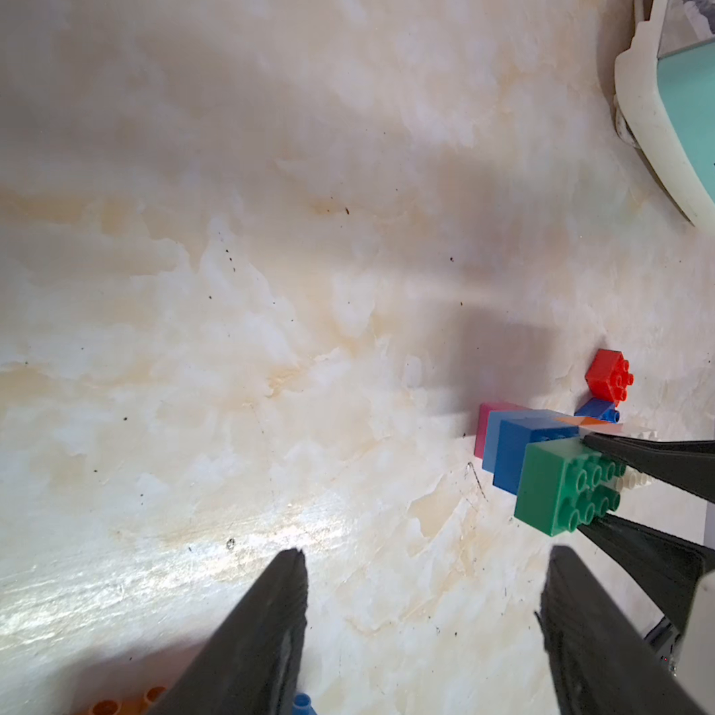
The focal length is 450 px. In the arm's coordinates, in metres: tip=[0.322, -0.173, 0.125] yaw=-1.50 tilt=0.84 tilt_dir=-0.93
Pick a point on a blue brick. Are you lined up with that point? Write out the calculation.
Blue brick: pixel (534, 428)
Going straight down, the gripper lands at: (227, 448)
Gap right in the picture ≈ 0.136 m
Gap up in the picture ≈ -0.010 m, after correcting for the viewing angle (in raw pixels, the point is above the landing spot)
Picture right, in the arm's axes = (cos(yaw), sin(yaw)) = (cos(-1.50), sin(-1.50)) = (0.071, -0.997)
Picture up, in the arm's axes = (-sin(yaw), cos(yaw)) = (0.997, 0.071)
Move = gap right × picture right + gap up × picture up = 0.136 × (0.071, -0.997) + (-0.010) × (0.997, 0.071) = (0.000, -0.136) m
New position = tip + move = (0.322, -0.173) + (0.000, -0.136) = (0.322, -0.309) m
Length of the move = √(0.000² + (-0.136)²) = 0.136 m
Lined up (within 0.02 m)? 0.136 ≥ 0.02, so no
